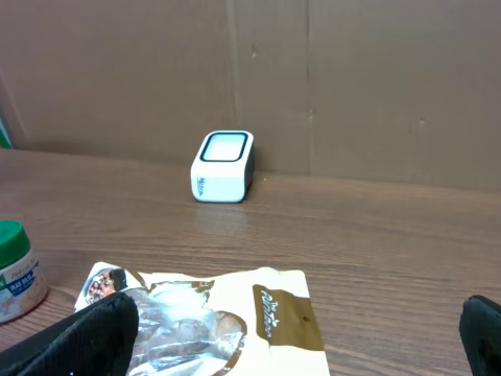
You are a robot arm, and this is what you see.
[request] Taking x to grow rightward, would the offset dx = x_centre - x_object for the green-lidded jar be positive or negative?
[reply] positive
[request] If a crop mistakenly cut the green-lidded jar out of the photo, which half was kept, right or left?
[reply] right
